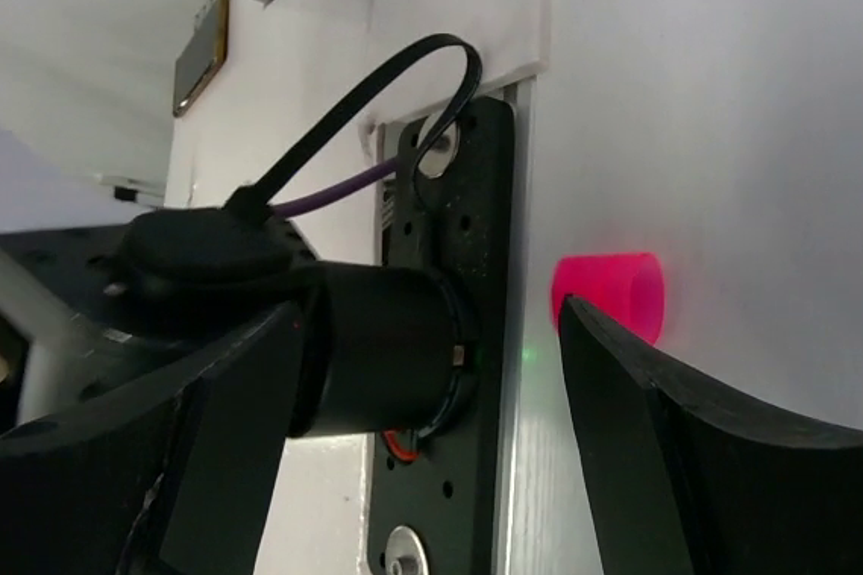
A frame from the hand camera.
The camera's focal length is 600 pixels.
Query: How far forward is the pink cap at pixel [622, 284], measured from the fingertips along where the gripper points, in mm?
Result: Approximately 14 mm.
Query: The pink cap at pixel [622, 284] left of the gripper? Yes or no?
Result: No.
